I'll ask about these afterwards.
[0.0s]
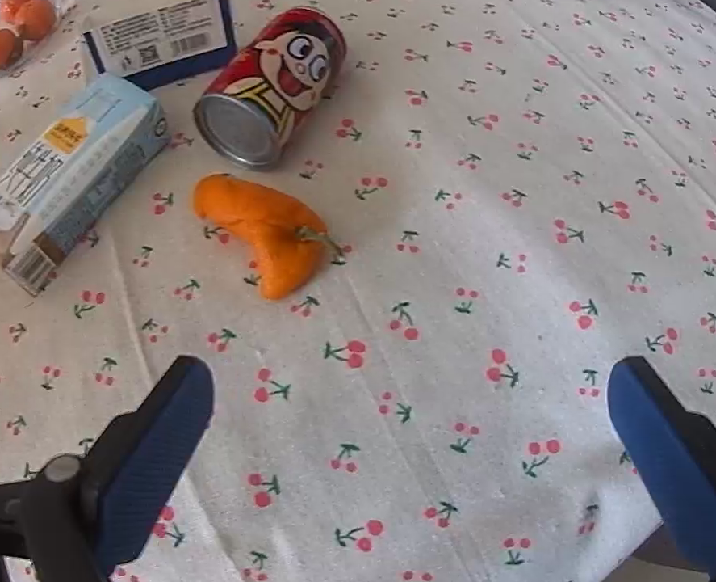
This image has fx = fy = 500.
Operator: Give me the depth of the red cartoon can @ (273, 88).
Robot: 21.8cm, roughly.
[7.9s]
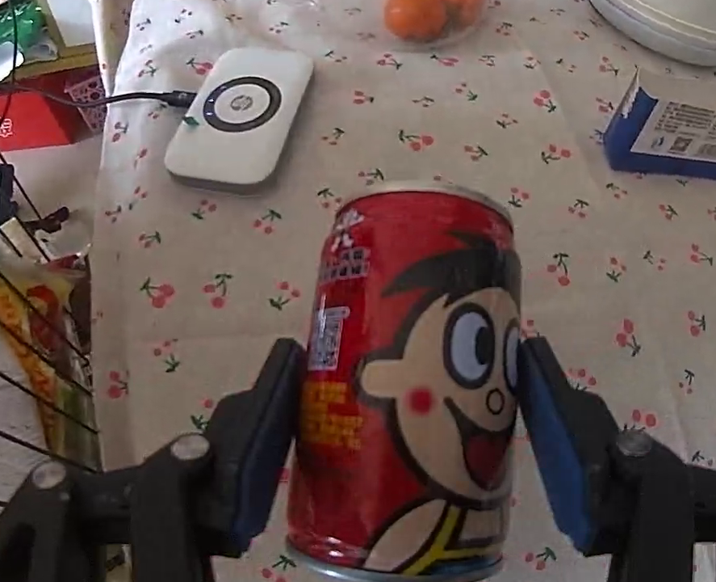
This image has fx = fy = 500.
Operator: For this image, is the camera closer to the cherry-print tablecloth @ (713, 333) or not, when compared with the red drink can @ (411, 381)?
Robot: Nope.
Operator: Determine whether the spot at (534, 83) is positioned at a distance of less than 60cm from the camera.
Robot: Yep.
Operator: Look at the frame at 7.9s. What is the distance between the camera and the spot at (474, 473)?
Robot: 9.0cm or so.
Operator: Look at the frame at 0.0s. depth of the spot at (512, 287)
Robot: I'd say 21.7cm.
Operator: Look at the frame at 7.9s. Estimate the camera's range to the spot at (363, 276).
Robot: Maybe 10.4cm.
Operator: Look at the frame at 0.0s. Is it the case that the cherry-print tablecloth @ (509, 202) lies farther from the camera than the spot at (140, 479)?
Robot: Yep.
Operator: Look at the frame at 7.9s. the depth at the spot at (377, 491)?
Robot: That's 8.8cm.
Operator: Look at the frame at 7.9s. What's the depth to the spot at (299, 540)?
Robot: It's about 9.3cm away.
